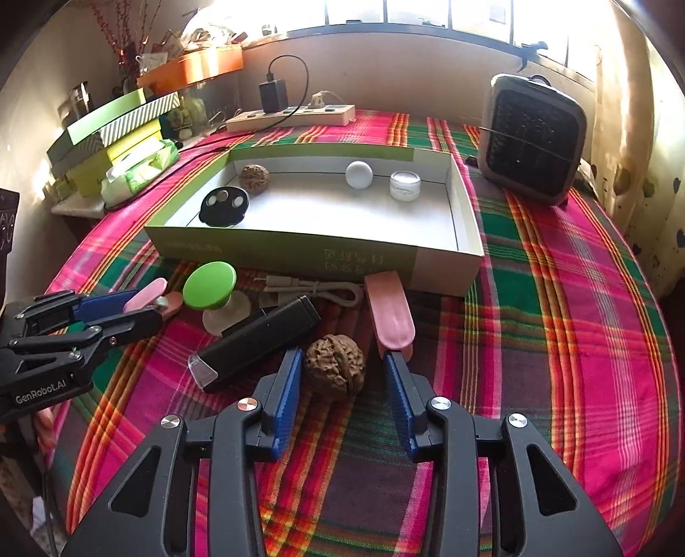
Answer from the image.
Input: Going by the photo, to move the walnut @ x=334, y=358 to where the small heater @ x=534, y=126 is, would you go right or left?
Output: Right.
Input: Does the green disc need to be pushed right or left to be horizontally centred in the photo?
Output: Right.
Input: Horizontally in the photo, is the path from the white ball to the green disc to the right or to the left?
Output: Left.
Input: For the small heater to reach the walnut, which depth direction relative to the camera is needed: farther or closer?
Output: Closer.
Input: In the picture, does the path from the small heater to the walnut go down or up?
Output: Down.
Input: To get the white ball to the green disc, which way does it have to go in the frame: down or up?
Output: Down.
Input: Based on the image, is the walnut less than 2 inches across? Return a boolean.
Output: True
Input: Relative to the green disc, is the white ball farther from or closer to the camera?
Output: Farther.
